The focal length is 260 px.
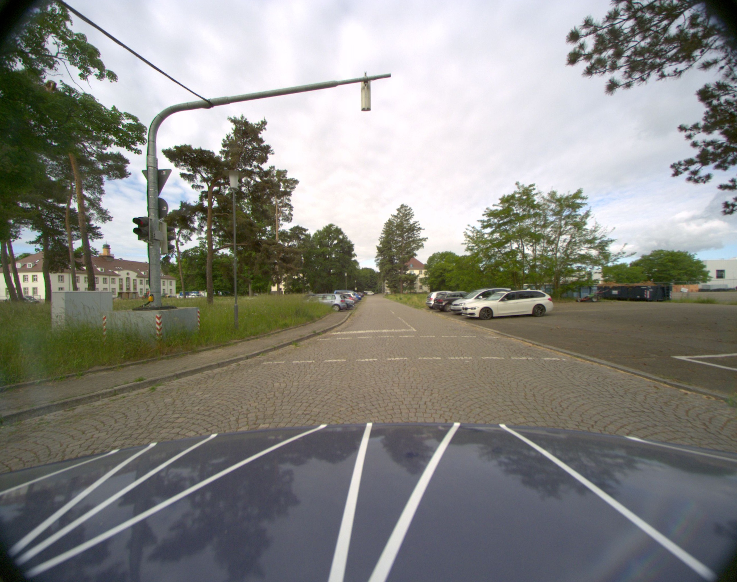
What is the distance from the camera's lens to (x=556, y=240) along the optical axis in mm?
21942

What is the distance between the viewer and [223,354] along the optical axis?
23.1 ft

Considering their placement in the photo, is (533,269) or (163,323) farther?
(533,269)

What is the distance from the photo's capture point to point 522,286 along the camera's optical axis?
917 inches

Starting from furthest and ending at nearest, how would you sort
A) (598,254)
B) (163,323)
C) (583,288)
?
(583,288) > (598,254) > (163,323)

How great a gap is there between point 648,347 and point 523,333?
10.8 feet

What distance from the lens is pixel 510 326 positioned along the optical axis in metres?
11.5

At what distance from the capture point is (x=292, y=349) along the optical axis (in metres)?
7.91

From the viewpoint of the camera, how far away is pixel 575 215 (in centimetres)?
2245

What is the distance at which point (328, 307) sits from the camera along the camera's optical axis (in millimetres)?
17667

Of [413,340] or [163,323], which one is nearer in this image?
[163,323]

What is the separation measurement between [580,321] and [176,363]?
51.0ft

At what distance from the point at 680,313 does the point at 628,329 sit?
24.7 feet

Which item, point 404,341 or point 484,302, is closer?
point 404,341

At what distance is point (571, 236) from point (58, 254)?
61.6 m

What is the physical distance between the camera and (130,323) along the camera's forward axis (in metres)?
5.88

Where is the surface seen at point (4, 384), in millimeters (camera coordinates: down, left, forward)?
(1514, 6107, 4321)

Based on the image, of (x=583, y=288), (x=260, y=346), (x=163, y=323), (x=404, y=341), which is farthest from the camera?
(x=583, y=288)

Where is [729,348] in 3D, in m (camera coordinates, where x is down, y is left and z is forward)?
(1.39, -9.11, 6.56)

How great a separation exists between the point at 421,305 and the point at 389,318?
33.9 feet

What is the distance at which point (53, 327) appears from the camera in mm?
5464

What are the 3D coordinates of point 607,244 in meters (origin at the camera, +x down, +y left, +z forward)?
(-3.85, -18.61, 20.30)

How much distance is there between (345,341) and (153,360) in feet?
16.6
